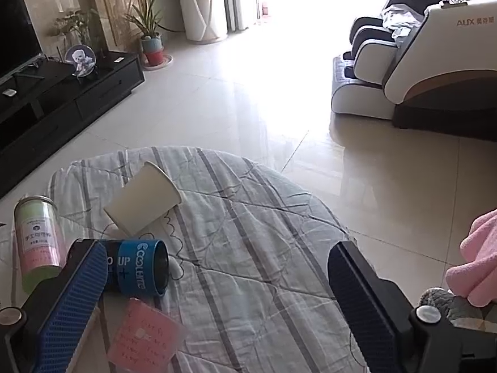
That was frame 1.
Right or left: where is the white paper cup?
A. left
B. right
A

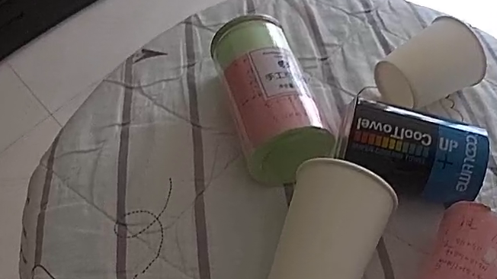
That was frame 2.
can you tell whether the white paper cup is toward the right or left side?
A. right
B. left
A

